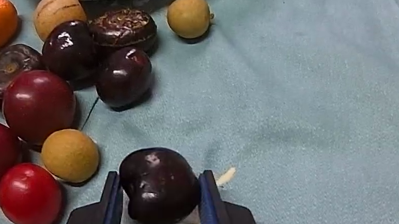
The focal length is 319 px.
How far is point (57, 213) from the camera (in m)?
0.135
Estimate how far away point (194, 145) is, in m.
0.151
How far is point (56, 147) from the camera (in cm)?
14.2
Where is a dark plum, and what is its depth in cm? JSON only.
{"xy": [159, 187], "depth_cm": 10.5}
